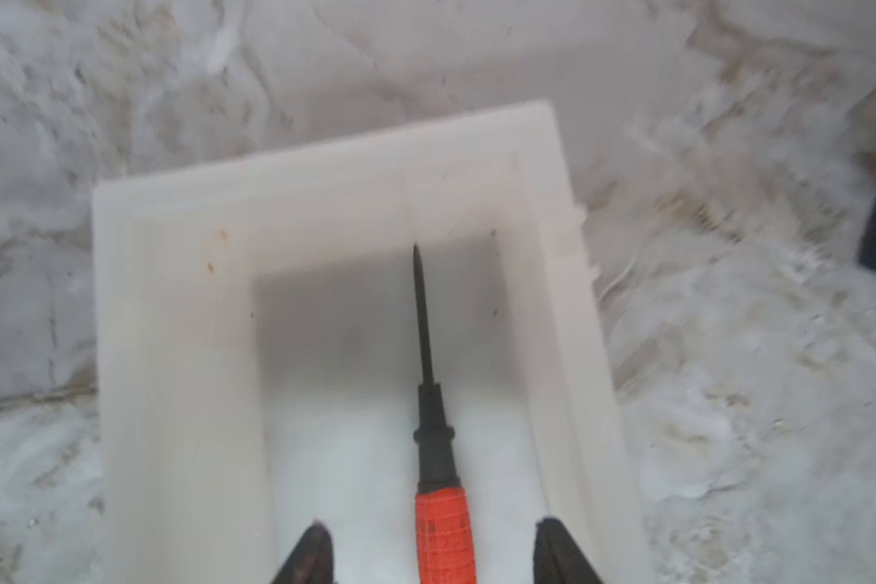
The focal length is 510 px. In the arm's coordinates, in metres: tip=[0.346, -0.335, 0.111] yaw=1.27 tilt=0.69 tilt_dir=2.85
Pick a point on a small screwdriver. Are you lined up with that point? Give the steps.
Small screwdriver: pixel (430, 440)
Spot straight below the gripper: (438, 460)
Gap right in the image ~ -0.002 m
Gap up in the image ~ 0.007 m
Image right, in the arm's axes = (cos(yaw), sin(yaw)) = (cos(1.27), sin(1.27)) = (0.296, 0.955)
Image up, in the arm's axes = (-sin(yaw), cos(yaw)) = (-0.955, 0.296)
Move = gap right * image right + gap up * image up = -0.002 * (0.296, 0.955) + 0.007 * (-0.955, 0.296) = (-0.007, 0.000) m
Goal = tip + move = (0.346, -0.335) + (-0.007, 0.000) = (0.339, -0.335) m
Length of the move = sqrt((-0.007)**2 + 0.000**2) = 0.007 m
Lined up (within 0.02 m)? 0.007 < 0.02, so yes
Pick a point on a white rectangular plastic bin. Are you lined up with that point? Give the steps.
White rectangular plastic bin: pixel (179, 337)
Spot straight below the gripper: (438, 460)
Gap right in the image ~ -0.073 m
Gap up in the image ~ 0.038 m
Image right, in the arm's axes = (cos(yaw), sin(yaw)) = (cos(1.27), sin(1.27)) = (0.296, 0.955)
Image up, in the arm's axes = (-sin(yaw), cos(yaw)) = (-0.955, 0.296)
Move = gap right * image right + gap up * image up = -0.073 * (0.296, 0.955) + 0.038 * (-0.955, 0.296) = (-0.058, -0.058) m
Goal = tip + move = (0.346, -0.335) + (-0.058, -0.058) = (0.288, -0.393) m
Length of the move = sqrt((-0.058)**2 + (-0.058)**2) = 0.082 m
Lined up (within 0.02 m)? 0.082 >= 0.02, so no
